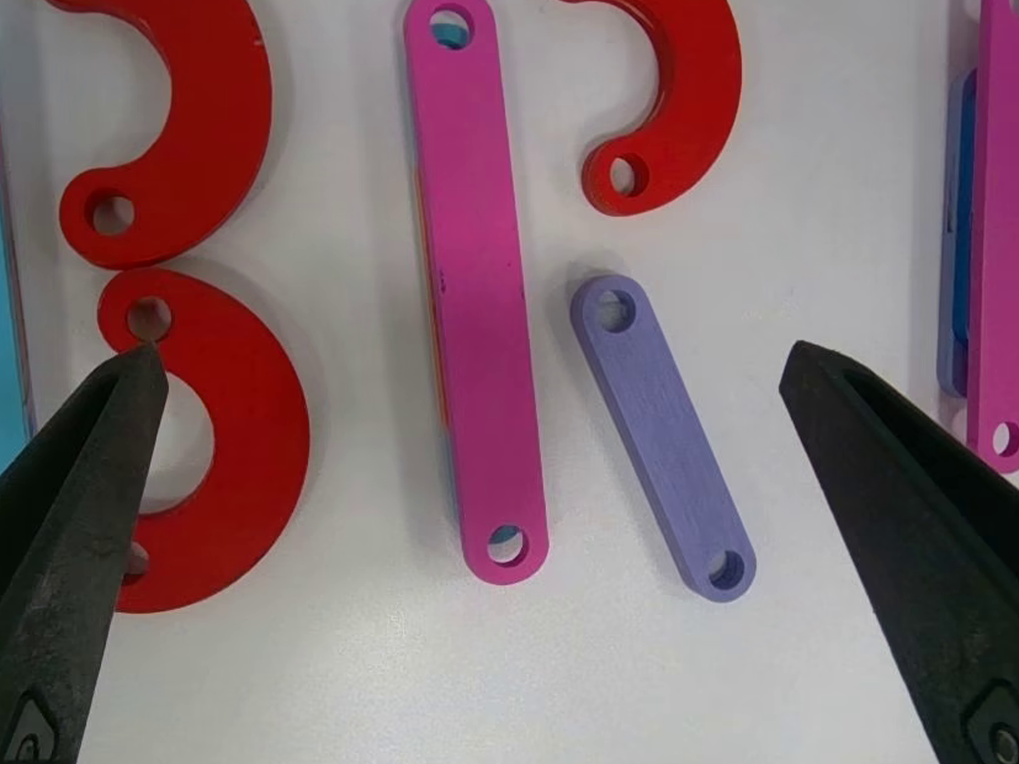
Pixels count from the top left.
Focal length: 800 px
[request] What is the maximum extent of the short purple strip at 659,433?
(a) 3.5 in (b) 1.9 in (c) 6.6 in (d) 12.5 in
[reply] a
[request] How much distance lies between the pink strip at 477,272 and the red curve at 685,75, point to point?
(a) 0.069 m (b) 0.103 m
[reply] a
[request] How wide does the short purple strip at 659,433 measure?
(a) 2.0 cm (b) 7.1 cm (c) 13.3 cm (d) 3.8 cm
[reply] a
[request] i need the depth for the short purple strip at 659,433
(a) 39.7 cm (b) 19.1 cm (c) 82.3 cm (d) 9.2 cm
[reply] b
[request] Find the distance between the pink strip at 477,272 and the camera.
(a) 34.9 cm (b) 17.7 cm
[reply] b
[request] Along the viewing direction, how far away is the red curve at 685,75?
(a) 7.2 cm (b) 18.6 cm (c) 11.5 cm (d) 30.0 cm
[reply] b
